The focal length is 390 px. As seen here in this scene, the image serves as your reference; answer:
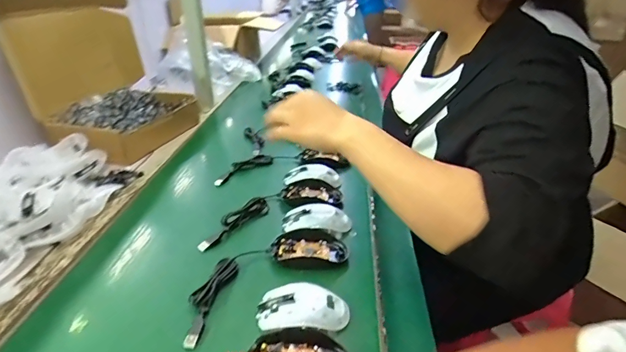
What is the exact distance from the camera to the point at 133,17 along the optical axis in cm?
128.9

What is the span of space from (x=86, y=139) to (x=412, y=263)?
0.663 m

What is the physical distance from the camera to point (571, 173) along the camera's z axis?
17.78 inches

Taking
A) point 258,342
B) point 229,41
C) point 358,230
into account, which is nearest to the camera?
point 258,342

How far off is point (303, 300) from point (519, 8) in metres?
0.506

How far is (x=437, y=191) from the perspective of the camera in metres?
0.417

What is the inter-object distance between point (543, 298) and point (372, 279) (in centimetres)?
37.0

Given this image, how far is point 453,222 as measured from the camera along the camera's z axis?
1.387ft

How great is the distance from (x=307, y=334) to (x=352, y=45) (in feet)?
3.460

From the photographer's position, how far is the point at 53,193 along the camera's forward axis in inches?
22.60

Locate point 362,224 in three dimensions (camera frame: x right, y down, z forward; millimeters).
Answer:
(80, 77, 627)

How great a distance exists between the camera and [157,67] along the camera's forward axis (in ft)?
4.953

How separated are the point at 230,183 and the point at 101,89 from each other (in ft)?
1.404

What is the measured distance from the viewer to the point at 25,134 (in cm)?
80.0

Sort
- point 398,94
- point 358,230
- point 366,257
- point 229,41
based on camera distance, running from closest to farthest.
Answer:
point 366,257 → point 358,230 → point 398,94 → point 229,41

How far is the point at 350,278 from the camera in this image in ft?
1.665

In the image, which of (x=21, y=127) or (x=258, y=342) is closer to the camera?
(x=258, y=342)

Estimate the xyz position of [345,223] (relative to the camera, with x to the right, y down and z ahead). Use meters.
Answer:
(0.049, 0.071, 0.586)

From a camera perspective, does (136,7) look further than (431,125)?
Yes

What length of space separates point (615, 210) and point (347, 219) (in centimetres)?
104.5

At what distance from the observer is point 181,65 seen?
46.76 inches

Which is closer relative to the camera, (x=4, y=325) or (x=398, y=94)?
(x=4, y=325)

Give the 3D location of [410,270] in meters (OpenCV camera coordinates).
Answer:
(0.128, 0.124, 0.511)
